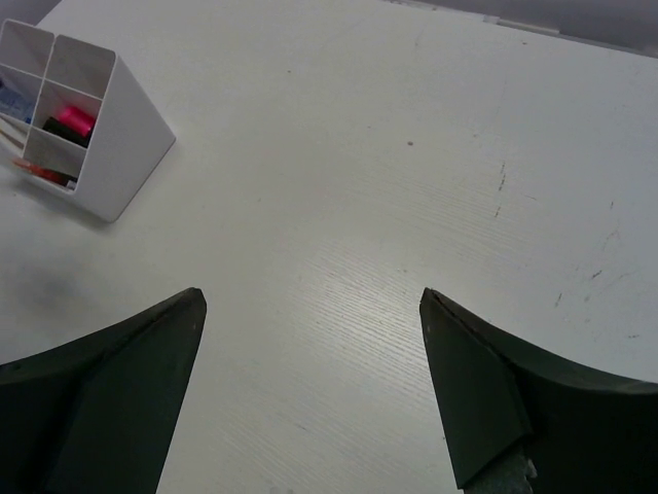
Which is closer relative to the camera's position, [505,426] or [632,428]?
[632,428]

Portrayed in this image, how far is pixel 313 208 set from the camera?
456mm

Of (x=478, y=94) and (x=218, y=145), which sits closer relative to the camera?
(x=478, y=94)

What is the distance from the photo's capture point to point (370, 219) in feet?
1.436

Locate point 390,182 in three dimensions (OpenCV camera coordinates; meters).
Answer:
(0.068, -0.079, 0.453)

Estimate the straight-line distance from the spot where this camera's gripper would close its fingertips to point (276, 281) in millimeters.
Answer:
282

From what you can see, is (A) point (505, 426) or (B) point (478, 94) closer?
(A) point (505, 426)

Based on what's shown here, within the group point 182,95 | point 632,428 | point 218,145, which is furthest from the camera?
point 182,95

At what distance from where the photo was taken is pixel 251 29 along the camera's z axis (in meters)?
0.600

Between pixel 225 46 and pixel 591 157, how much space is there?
509 millimetres

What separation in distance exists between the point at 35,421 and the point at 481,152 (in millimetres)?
464

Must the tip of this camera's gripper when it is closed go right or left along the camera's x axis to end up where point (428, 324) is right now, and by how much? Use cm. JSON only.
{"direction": "right", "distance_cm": 4.1}

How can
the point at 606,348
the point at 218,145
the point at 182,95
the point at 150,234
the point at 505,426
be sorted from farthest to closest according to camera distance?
the point at 182,95 → the point at 218,145 → the point at 150,234 → the point at 606,348 → the point at 505,426

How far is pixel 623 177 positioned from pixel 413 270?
9.35 inches

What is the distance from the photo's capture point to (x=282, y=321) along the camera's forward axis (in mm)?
408

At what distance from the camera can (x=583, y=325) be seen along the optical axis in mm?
359

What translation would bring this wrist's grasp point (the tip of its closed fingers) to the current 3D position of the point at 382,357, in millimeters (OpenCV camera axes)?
(57, 81, 228)

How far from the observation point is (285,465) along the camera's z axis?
13.91 inches

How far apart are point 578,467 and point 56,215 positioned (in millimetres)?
607

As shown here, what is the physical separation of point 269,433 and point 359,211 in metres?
0.241

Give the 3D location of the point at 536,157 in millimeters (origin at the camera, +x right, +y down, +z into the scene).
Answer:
(225, -103, 435)

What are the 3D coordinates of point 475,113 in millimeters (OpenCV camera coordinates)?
(172, -164, 472)

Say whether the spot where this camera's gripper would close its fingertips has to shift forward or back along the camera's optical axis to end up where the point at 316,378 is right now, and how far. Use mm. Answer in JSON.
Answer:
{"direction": "forward", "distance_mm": 230}

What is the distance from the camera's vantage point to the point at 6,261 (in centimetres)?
50.0

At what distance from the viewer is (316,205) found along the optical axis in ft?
1.501

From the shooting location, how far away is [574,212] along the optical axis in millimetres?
403

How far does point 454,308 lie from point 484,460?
1.71 inches
